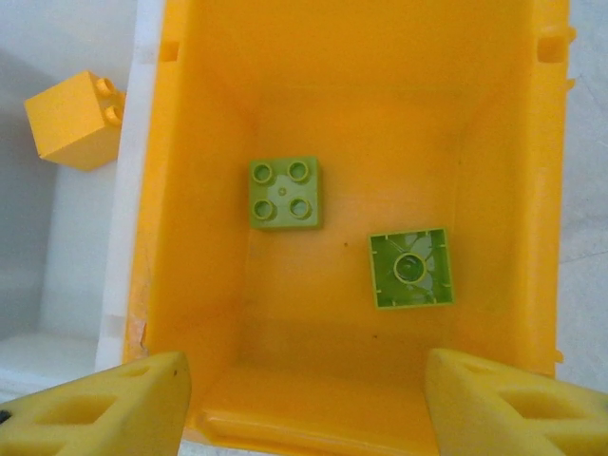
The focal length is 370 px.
Q1. Which direction of camera yaw, right or left, would take the green lego at 410,261 farther from the middle of the image?
A1. left

Q2. If a cloth were dragged sideways across the view toward the right, which would be the final one it met, the stray green brick at 283,184 or the green lego at 410,261?
A2. the green lego

